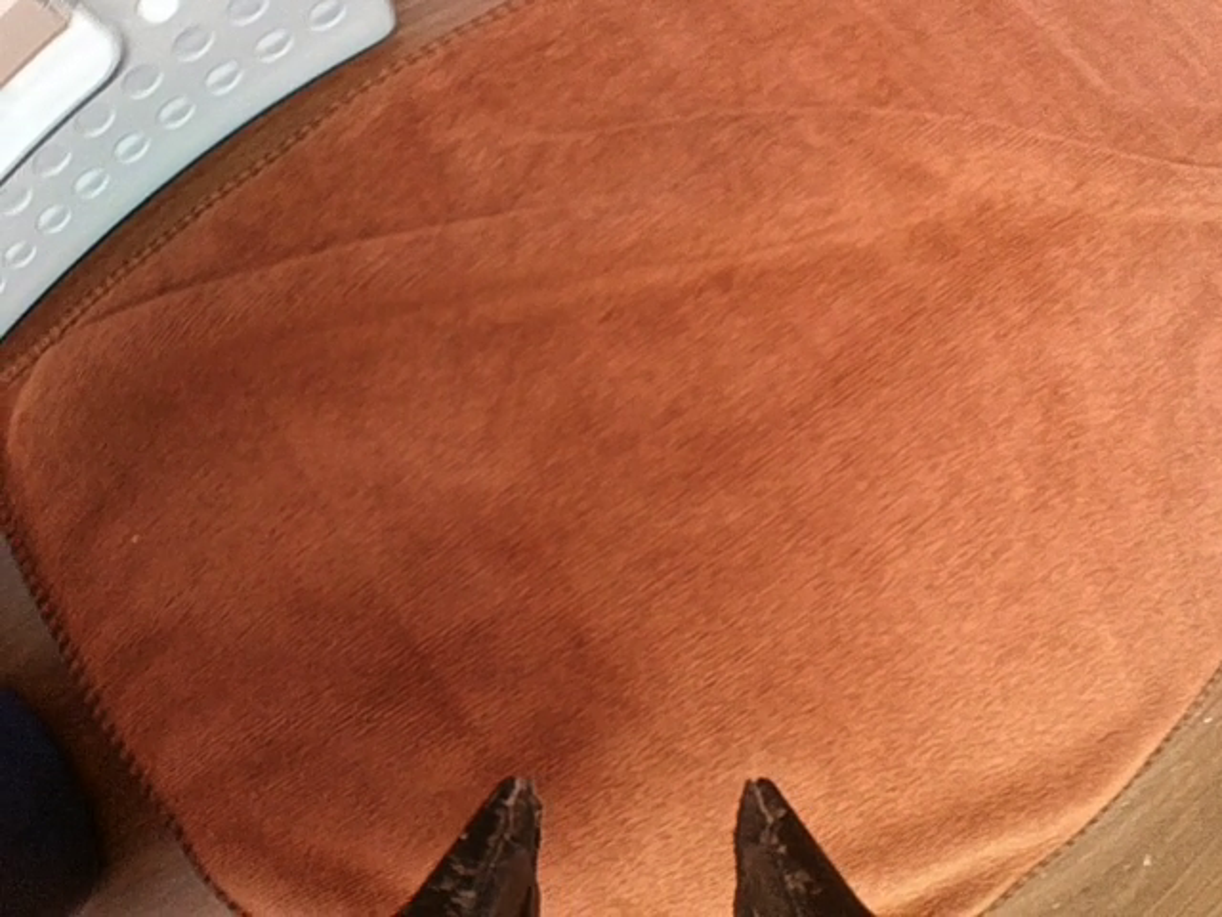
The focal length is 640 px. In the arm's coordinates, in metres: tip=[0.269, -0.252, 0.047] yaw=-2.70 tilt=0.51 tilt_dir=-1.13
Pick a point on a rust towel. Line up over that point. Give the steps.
Rust towel: pixel (684, 400)
Going straight down, the gripper lands at: (633, 737)
Offset right in the image ~ 0.010 m
Offset up in the image ~ 0.073 m
Image right, in the arm's axes = (cos(yaw), sin(yaw)) = (cos(-2.70), sin(-2.70)) = (-0.904, -0.427)
Image up, in the arm's axes = (-sin(yaw), cos(yaw)) = (0.427, -0.904)
Move = offset right * image right + offset up * image up = 0.010 * (-0.904, -0.427) + 0.073 * (0.427, -0.904) = (0.022, -0.070) m
New position = tip + move = (0.269, -0.252) + (0.022, -0.070) = (0.291, -0.322) m
Length of the move = sqrt(0.022**2 + (-0.070)**2) = 0.073 m
Already lined up (within 0.02 m)? 0.073 >= 0.02, so no
